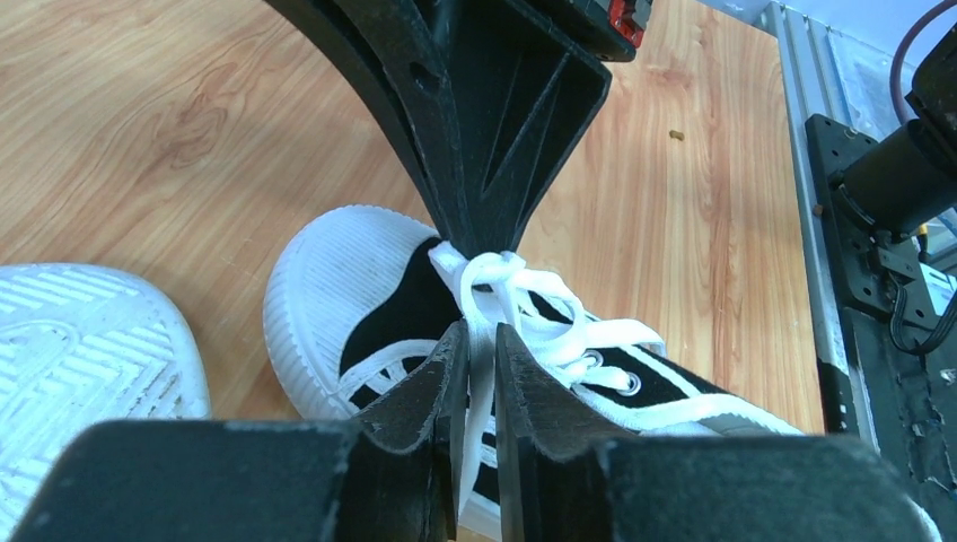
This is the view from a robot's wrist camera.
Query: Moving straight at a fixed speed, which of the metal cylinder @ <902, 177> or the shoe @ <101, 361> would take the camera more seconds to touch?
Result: the metal cylinder
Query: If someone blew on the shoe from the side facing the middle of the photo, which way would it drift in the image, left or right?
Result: left
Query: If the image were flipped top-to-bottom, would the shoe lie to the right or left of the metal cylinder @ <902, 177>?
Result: left
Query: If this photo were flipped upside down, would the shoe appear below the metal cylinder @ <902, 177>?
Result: no
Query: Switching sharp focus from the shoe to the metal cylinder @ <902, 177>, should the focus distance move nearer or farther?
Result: farther
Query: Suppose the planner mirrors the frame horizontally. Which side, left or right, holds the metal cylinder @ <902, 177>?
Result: left
